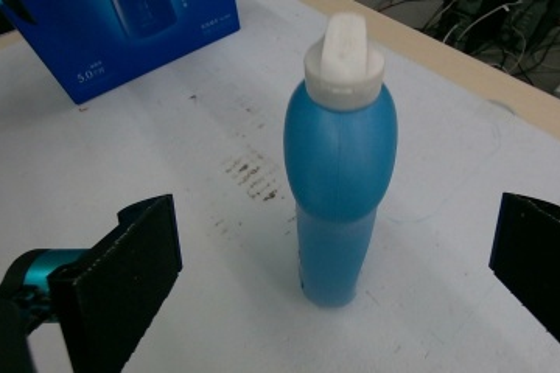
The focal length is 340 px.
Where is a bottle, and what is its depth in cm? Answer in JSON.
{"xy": [341, 120], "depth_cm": 13.8}
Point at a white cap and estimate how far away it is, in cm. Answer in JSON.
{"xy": [343, 62], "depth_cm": 12.8}
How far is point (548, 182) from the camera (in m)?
0.323
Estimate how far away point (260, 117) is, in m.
0.390
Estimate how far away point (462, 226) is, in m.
0.300
